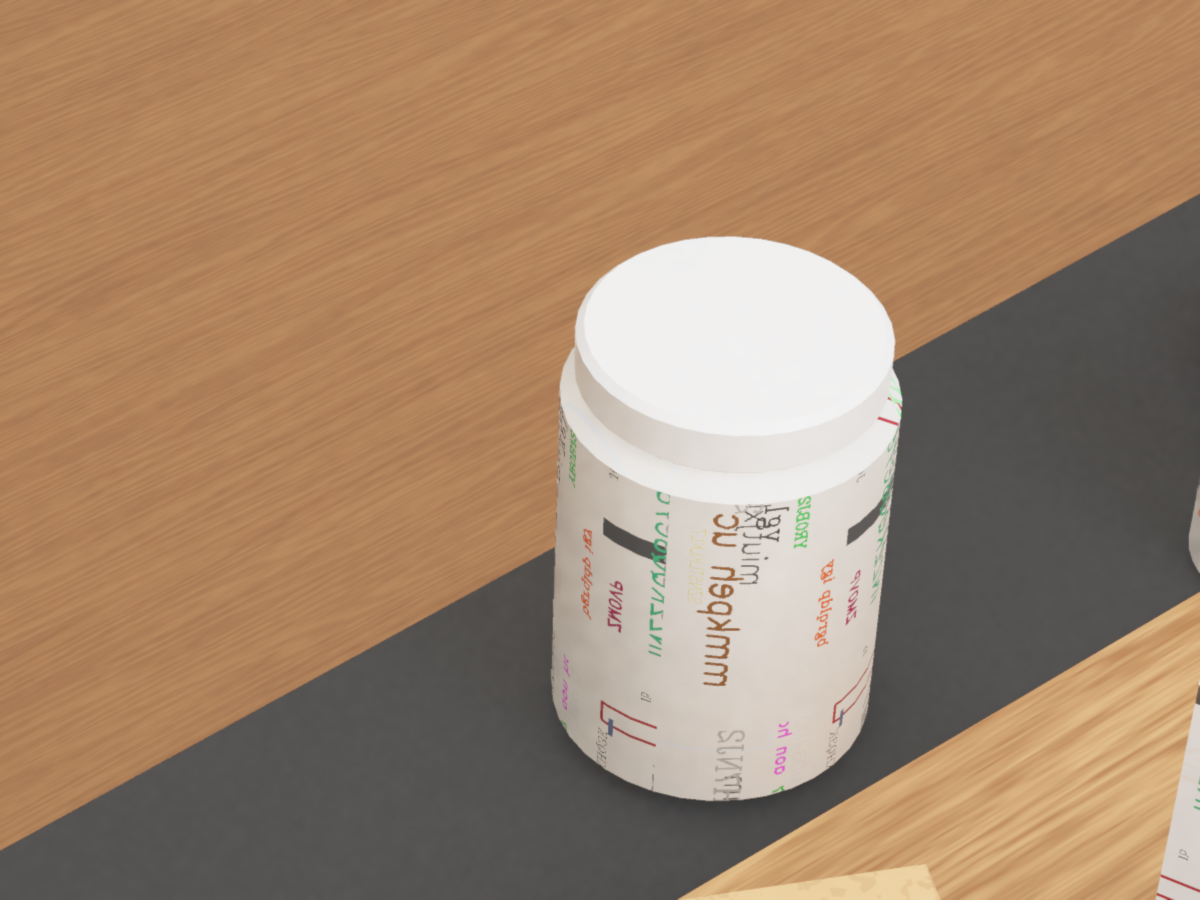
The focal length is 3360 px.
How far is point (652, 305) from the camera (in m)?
0.804
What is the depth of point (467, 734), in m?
0.867
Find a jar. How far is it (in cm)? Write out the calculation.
Location: (722, 516)
Endpoints: (690, 798), (746, 238)
Span in the image = sqrt((746 - 690)^2 + (798 - 238)^2) = 563 px
Actual span: about 14.1 cm
Depth = focal length * actual span / span in the image = 3360 * 14.1 / 563 = 84.1 cm
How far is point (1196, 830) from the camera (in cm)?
71.6
